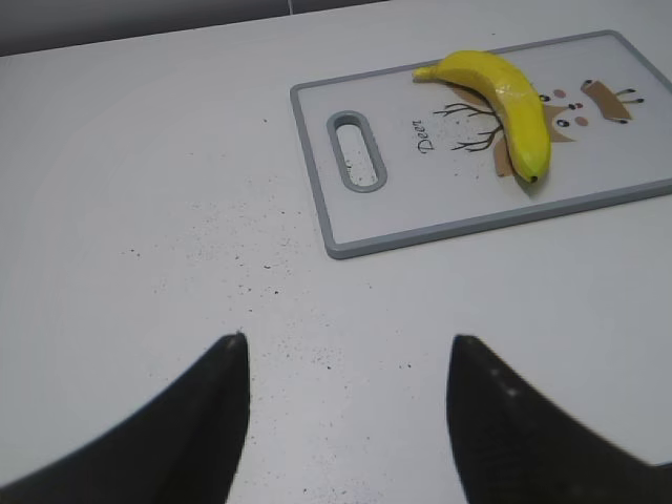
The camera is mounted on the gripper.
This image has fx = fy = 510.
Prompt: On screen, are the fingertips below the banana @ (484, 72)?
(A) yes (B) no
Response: A

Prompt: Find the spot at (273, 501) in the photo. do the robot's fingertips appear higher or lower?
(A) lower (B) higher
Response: B

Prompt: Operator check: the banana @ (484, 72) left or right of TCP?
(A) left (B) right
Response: B

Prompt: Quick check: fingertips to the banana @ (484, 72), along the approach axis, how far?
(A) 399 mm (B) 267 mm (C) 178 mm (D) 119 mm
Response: A

